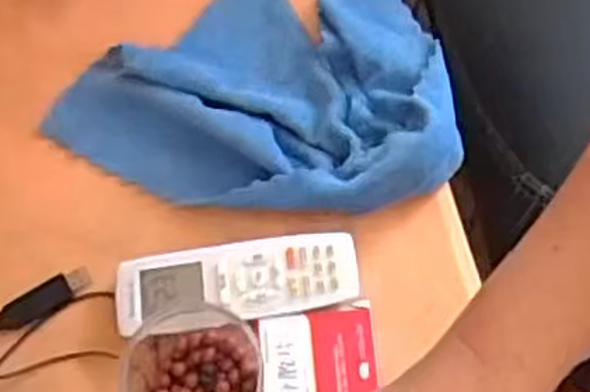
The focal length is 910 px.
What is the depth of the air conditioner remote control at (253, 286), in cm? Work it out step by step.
Opposite edges: (114, 300), (359, 268)
Actual size across the line of sight ≈ 16.3 cm
Apparent size = √((359 - 114)² + (300 - 268)²) = 247 px
Distance from the camera = focal length × actual size / apparent size = 910 × 16.3 / 247 = 60.1 cm
